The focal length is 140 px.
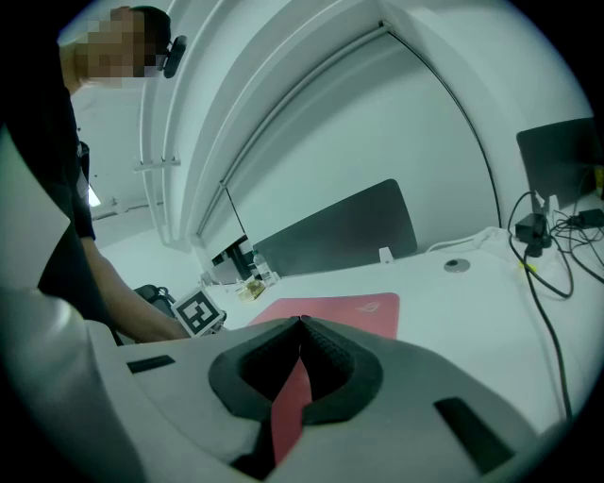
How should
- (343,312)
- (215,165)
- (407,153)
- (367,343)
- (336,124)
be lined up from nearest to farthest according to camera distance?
(367,343) → (343,312) → (407,153) → (336,124) → (215,165)

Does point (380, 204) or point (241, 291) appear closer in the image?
point (380, 204)

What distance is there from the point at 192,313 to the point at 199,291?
3.7 cm

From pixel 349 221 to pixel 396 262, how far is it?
0.684 feet

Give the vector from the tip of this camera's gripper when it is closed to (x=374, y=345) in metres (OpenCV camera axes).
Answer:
(0.046, 0.001, -0.046)

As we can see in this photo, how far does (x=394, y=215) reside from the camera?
1.234 ft

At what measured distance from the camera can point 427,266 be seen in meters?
0.31

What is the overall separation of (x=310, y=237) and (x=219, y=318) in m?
0.45

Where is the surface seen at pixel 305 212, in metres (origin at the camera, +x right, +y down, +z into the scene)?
(0.029, -0.200, 0.897)

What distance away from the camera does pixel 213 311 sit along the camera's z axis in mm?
196

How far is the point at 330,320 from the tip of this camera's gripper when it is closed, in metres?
0.25

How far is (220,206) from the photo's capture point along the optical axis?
1570 mm

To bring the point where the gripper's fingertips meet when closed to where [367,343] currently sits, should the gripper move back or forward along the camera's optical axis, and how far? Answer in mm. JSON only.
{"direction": "back", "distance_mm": 43}

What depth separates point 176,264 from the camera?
2.60m

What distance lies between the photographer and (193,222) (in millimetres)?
2055

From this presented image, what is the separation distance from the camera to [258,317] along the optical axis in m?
0.47

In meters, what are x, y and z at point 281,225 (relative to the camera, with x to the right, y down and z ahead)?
(-0.143, -0.136, 1.060)

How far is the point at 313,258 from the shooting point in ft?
2.03

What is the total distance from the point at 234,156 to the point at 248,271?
5.338 feet

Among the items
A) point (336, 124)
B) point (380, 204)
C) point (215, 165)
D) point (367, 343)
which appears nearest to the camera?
point (367, 343)

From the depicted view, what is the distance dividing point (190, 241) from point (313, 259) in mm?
2947

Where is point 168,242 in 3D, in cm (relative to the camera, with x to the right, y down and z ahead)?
(-305.1, -2.5, 259.4)

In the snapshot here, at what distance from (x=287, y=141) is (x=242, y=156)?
0.50m

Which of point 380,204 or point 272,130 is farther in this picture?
point 272,130

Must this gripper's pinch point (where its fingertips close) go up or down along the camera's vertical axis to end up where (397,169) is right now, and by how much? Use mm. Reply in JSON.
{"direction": "up", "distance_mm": 384}

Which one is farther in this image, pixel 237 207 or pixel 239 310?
pixel 237 207

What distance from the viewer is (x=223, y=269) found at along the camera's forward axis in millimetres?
1367
